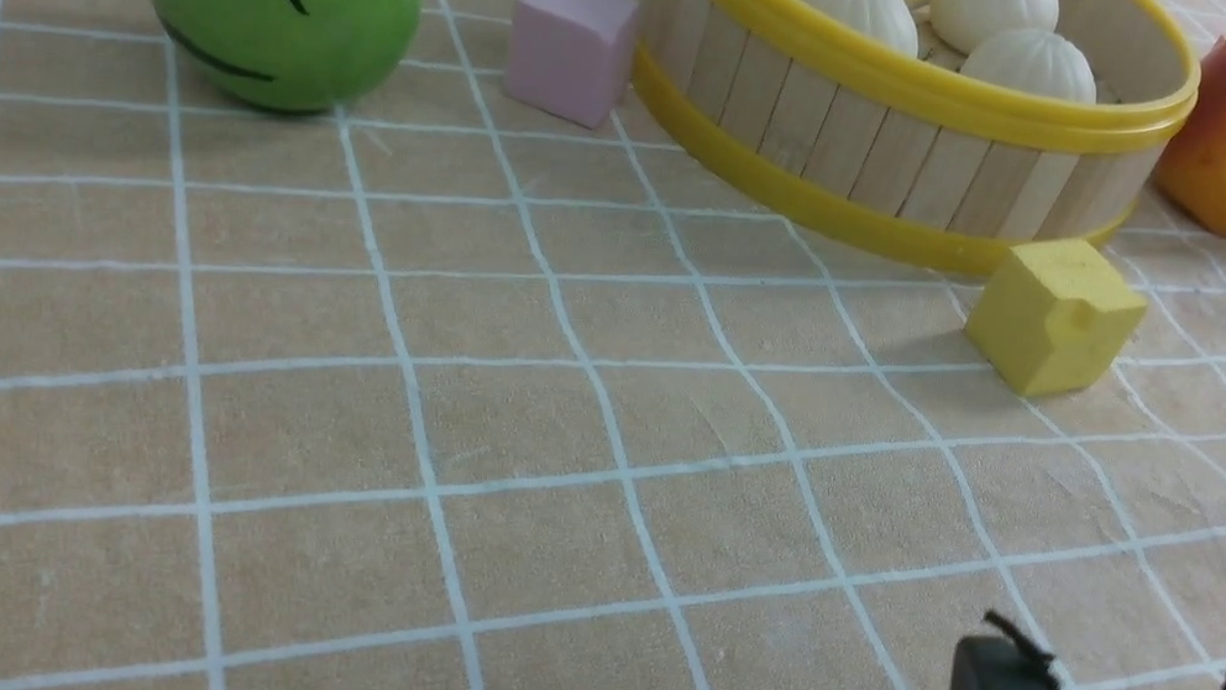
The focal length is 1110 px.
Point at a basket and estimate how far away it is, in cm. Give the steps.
Pixel: (938, 167)
Edge pixels: (665, 128), (1178, 128)
Size in the image = 1178 - 665 = 513 px
Actual size ~ 17.7 cm
Distance from the camera = focal length * actual size / size in the image = 1110 * 17.7 / 513 = 38.3 cm
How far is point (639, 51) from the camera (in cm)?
40.3
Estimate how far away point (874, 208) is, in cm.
37.4
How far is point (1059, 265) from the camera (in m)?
0.34
